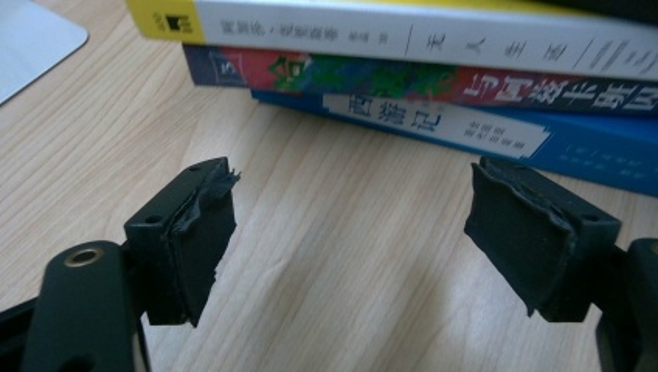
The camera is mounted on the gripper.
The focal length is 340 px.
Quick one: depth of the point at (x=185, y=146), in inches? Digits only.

5.9

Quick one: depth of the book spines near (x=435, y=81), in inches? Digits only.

4.1

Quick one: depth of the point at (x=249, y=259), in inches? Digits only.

4.9

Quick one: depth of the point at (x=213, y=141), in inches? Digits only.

5.9

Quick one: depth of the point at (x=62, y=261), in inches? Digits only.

2.5

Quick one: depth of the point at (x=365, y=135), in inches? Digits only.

5.9

